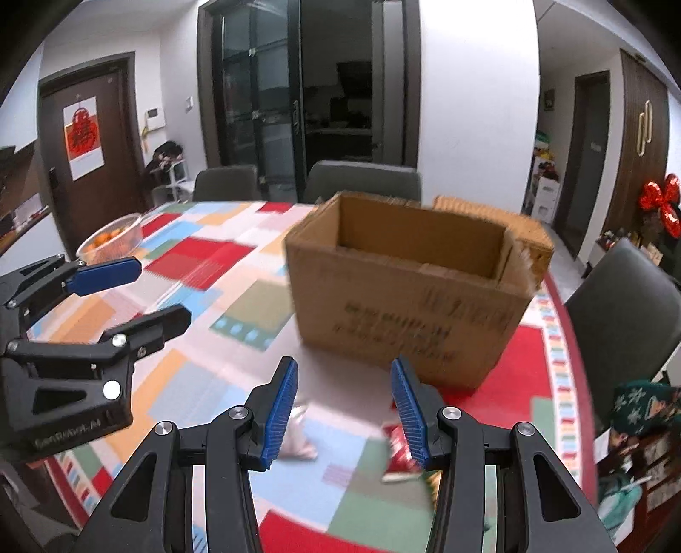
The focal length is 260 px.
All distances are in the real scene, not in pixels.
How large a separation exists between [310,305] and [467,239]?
0.702 feet

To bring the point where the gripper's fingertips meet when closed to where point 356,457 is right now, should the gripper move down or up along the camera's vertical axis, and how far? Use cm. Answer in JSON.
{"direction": "down", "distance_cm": 12.5}

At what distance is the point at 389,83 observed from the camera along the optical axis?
3.745 ft

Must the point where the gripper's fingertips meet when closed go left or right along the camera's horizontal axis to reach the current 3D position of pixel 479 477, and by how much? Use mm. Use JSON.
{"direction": "right", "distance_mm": 34}

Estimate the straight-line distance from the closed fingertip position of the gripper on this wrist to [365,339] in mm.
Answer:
152

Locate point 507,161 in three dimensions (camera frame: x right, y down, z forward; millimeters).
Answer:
(825, -667, 1022)

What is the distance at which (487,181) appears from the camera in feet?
3.72

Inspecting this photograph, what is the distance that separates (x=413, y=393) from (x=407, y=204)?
278 millimetres

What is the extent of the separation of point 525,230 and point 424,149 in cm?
97.4

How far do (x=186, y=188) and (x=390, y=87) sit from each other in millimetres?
1656

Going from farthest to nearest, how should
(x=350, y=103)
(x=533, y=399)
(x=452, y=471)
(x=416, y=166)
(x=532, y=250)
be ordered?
(x=350, y=103)
(x=416, y=166)
(x=532, y=250)
(x=533, y=399)
(x=452, y=471)

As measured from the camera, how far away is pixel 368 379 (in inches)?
11.57

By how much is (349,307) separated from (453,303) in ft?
0.33

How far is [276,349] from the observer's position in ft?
1.08

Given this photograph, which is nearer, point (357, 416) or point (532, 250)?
point (357, 416)

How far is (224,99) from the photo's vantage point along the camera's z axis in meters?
1.40

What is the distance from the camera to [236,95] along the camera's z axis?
1370 millimetres

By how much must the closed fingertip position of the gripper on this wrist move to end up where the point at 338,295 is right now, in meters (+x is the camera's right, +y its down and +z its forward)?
(-0.007, -0.034, 0.125)

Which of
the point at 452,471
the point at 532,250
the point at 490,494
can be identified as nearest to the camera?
the point at 452,471

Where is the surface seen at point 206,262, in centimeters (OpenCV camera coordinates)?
(-29.9, -6.6, 50.9)

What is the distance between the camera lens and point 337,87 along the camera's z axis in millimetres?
2733

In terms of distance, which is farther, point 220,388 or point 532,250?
point 532,250

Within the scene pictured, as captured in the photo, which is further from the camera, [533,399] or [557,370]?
[557,370]

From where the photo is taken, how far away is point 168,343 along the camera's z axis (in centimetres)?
33.1

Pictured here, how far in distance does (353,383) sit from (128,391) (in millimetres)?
241

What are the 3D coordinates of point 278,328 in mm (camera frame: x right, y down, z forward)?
(-94, 50, 360)

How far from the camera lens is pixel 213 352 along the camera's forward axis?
12.71 inches
